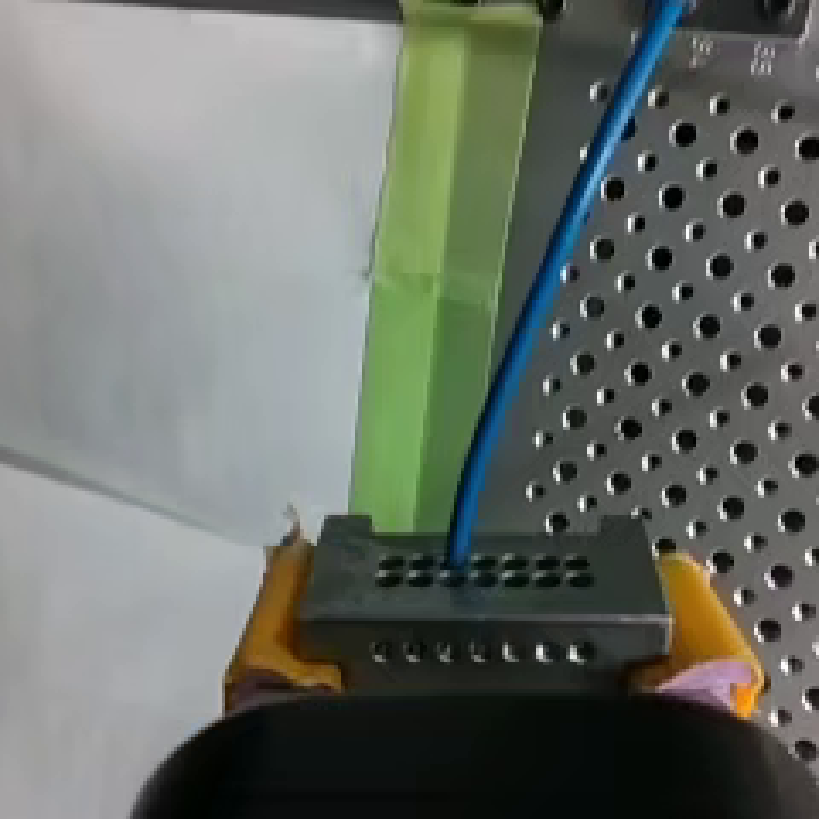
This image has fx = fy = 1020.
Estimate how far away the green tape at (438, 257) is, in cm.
39.5
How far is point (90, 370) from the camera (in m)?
0.443
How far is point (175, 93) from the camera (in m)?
0.400
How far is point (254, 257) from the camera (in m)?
0.402
